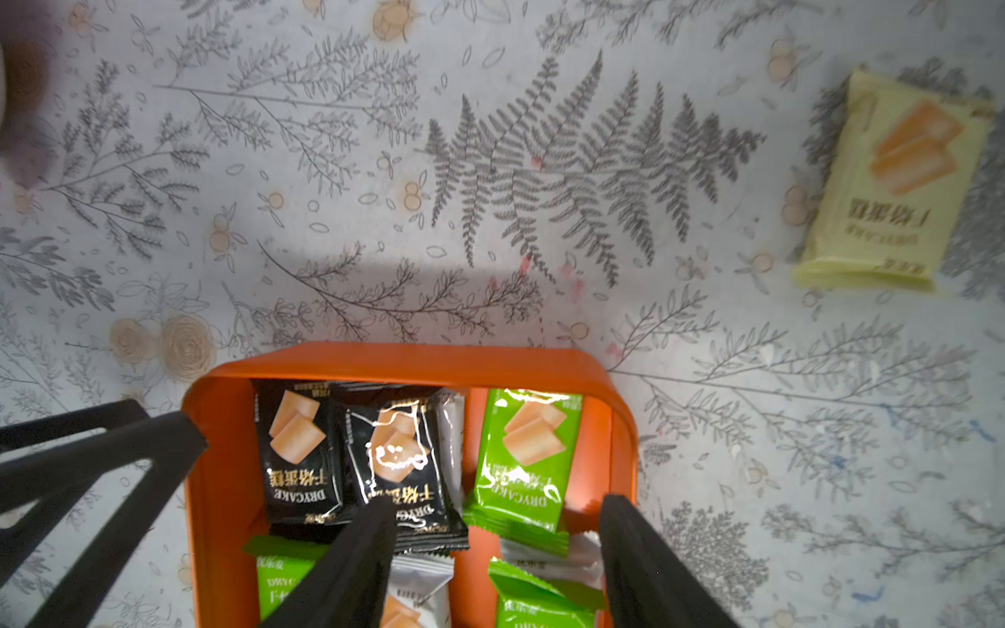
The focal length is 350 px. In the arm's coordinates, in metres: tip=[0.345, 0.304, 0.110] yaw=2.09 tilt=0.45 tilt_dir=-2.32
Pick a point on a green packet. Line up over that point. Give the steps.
Green packet: at (532, 422)
Going straight down, the gripper lands at: (521, 421)
Error right in the picture ≈ 0.006 m
Error up in the picture ≈ 0.000 m
Picture right, in the arm's axes = (cos(yaw), sin(yaw)) = (cos(2.09), sin(2.09)) = (-0.496, 0.868)
Picture up, in the arm's axes = (-sin(yaw), cos(yaw)) = (-0.868, -0.496)
Move = error right × picture right + error up × picture up = 0.006 × (-0.496, 0.868) + 0.000 × (-0.868, -0.496) = (-0.003, 0.005) m
New position = tip + move = (0.345, 0.304) + (-0.003, 0.005) = (0.342, 0.309) m
Distance to move = √((-0.003)² + 0.005²) = 0.006 m
Lined up before moving (within 0.02 m)? 0.006 < 0.02, so yes
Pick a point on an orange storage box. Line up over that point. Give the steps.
Orange storage box: at (225, 493)
Going straight down, the gripper lands at: (521, 421)
Error right in the picture ≈ -0.137 m
Error up in the picture ≈ -0.031 m
Picture right, in the arm's axes = (cos(yaw), sin(yaw)) = (cos(2.09), sin(2.09)) = (-0.496, 0.868)
Picture up, in the arm's axes = (-sin(yaw), cos(yaw)) = (-0.868, -0.496)
Move = error right × picture right + error up × picture up = -0.137 × (-0.496, 0.868) + (-0.031) × (-0.868, -0.496) = (0.095, -0.104) m
New position = tip + move = (0.345, 0.304) + (0.095, -0.104) = (0.440, 0.200) m
Distance to move = √(0.095² + (-0.104)²) = 0.141 m
Lined up before moving (within 0.02 m)? 0.141 ≥ 0.02, so no
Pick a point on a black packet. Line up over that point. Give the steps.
Black packet: at (305, 487)
Going straight down, the gripper lands at: (521, 421)
Error right in the picture ≈ -0.102 m
Error up in the picture ≈ -0.030 m
Picture right, in the arm's axes = (cos(yaw), sin(yaw)) = (cos(2.09), sin(2.09)) = (-0.496, 0.868)
Picture up, in the arm's axes = (-sin(yaw), cos(yaw)) = (-0.868, -0.496)
Move = error right × picture right + error up × picture up = -0.102 × (-0.496, 0.868) + (-0.030) × (-0.868, -0.496) = (0.077, -0.074) m
New position = tip + move = (0.345, 0.304) + (0.077, -0.074) = (0.422, 0.230) m
Distance to move = √(0.077² + (-0.074)²) = 0.107 m
Lined up before moving (within 0.02 m)? 0.107 ≥ 0.02, so no
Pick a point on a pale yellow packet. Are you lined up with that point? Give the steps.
Pale yellow packet: at (912, 136)
Going straight down, the gripper lands at: (521, 421)
Error right in the picture ≈ 0.156 m
Error up in the picture ≈ 0.115 m
Picture right, in the arm's axes = (cos(yaw), sin(yaw)) = (cos(2.09), sin(2.09)) = (-0.496, 0.868)
Picture up, in the arm's axes = (-sin(yaw), cos(yaw)) = (-0.868, -0.496)
Move = error right × picture right + error up × picture up = 0.156 × (-0.496, 0.868) + 0.115 × (-0.868, -0.496) = (-0.177, 0.078) m
New position = tip + move = (0.345, 0.304) + (-0.177, 0.078) = (0.168, 0.382) m
Distance to move = √((-0.177)² + 0.078²) = 0.193 m
Lined up (within 0.02 m)? 0.193 ≥ 0.02, so no
